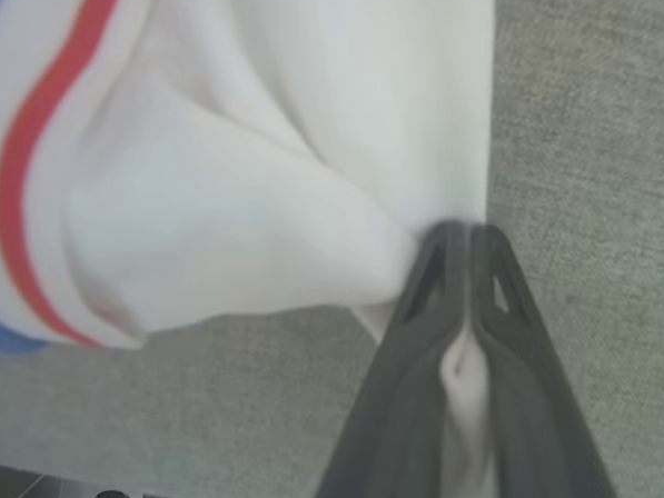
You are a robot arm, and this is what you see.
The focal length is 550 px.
1. How much distance separates the camera from the spot at (x=88, y=160), in mm?
96mm.
2. Estimate how far from the lens the spot at (x=614, y=9) is. [mm]
81mm.
3. At what distance from the camera does the spot at (x=515, y=116) appear, in mm?
90mm.
4. Give me the range from the camera to the spot at (x=156, y=117). [mm]
92mm.
5. I need to know: is the spot at (x=482, y=60) over 50mm from the camera? Answer yes or no.
Yes.
6. Depth reading at the spot at (x=458, y=6), in mm?
82mm.
7. What's the range from the camera to the spot at (x=448, y=38), in mm?
85mm.
